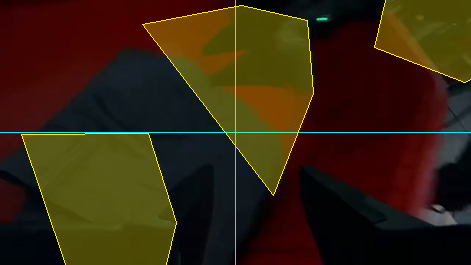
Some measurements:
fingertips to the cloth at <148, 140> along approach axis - 13.9 centimeters
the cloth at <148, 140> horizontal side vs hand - left
